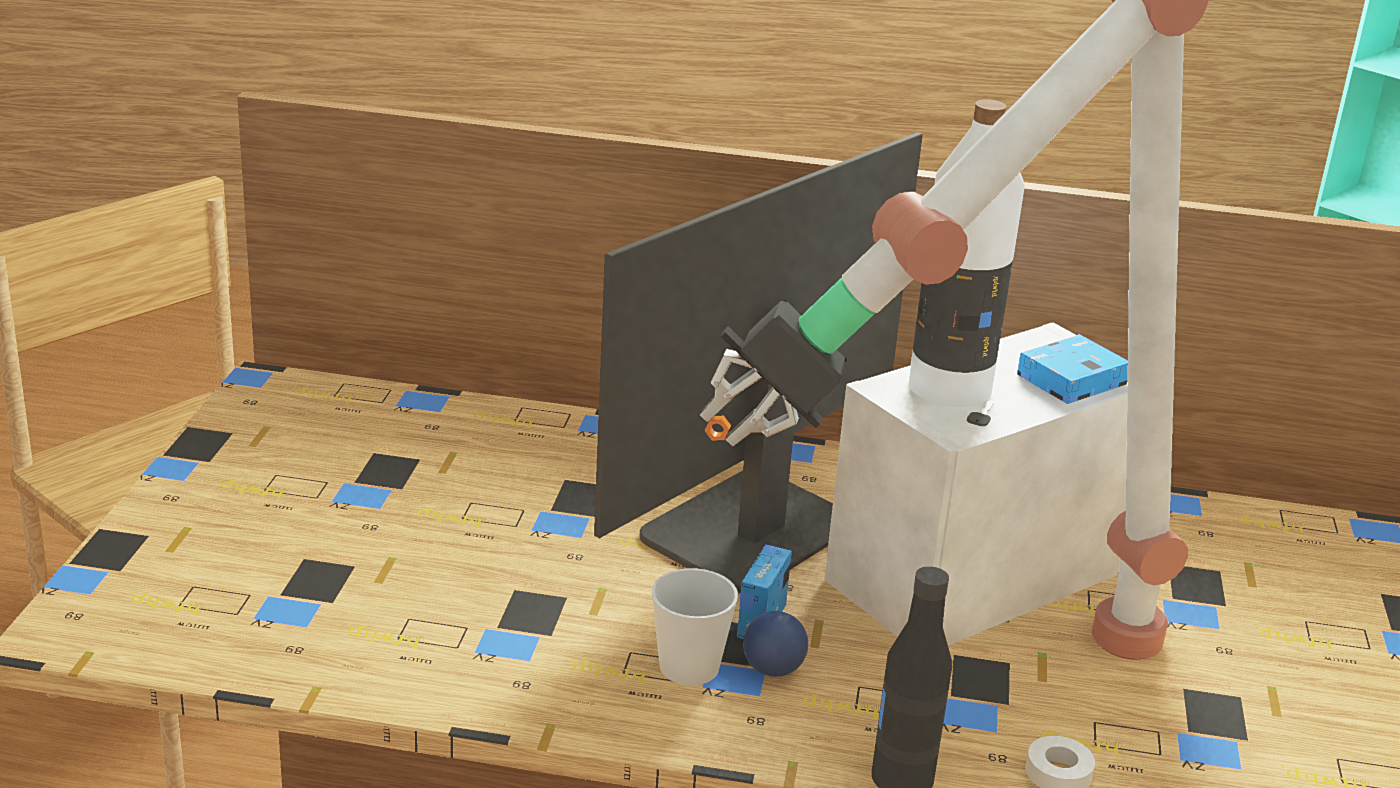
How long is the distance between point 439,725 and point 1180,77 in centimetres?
91.5

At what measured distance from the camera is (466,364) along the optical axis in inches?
93.95

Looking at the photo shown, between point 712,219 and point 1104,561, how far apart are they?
2.001 ft

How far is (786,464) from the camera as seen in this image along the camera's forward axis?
2.02m

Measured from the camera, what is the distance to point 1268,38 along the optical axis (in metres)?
4.41

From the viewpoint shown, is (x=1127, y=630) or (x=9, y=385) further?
(x=9, y=385)

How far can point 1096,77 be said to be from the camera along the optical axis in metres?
1.51

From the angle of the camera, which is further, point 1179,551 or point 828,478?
point 828,478

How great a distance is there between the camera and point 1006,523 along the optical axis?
6.116 feet

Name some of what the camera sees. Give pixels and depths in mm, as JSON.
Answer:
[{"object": "nut", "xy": [723, 423], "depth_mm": 1583}, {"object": "ball", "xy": [775, 643], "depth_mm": 1791}]

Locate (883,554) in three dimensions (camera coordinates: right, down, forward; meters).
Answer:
(0.194, 0.169, 1.890)

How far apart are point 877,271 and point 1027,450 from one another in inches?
16.29

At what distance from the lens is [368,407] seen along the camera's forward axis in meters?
2.27

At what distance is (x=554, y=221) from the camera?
226.8cm

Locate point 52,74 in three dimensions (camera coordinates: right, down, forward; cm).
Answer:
(-158.1, -78.0, 437.1)

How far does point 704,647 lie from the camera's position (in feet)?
5.84

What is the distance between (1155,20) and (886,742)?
0.69 m

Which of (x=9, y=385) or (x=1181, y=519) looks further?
(x=9, y=385)
